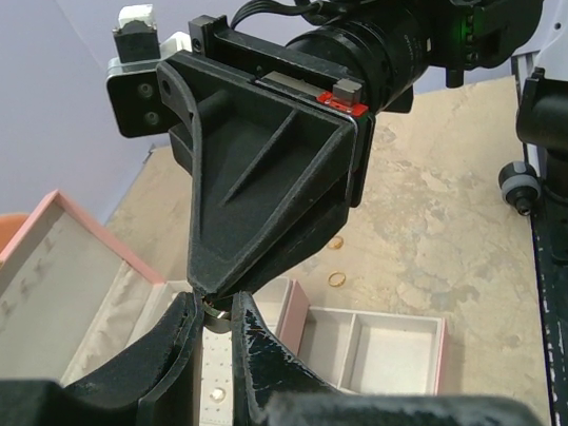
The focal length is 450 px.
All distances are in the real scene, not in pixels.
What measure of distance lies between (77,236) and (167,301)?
0.127 m

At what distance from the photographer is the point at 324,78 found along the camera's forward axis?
184 millimetres

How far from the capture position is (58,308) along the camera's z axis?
43.9 centimetres

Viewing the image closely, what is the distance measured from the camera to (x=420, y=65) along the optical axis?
25.6cm

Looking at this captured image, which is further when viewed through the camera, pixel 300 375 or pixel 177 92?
pixel 177 92

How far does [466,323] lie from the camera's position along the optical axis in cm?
45.7

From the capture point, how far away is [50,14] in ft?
2.673

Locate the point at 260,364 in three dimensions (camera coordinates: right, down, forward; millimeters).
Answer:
(-5, 29, 86)

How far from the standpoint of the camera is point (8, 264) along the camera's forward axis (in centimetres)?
39.9

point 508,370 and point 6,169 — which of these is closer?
point 508,370

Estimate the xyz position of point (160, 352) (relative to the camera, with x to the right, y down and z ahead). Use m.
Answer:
(-0.025, 0.029, 0.090)

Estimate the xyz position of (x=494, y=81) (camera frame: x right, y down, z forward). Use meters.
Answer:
(0.314, -0.196, 0.714)

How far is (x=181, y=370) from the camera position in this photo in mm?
81

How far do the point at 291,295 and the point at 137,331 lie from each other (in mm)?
186

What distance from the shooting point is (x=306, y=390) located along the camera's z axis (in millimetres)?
73

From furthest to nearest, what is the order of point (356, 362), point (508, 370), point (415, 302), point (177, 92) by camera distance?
1. point (415, 302)
2. point (356, 362)
3. point (508, 370)
4. point (177, 92)

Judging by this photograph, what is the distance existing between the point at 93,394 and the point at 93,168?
89.3 cm

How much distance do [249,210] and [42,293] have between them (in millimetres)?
362

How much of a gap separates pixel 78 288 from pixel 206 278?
0.378m

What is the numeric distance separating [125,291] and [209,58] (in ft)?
1.213

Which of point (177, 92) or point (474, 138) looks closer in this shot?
point (177, 92)

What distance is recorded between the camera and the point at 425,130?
69.5 centimetres

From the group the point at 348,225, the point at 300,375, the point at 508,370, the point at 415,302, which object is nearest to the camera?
the point at 300,375
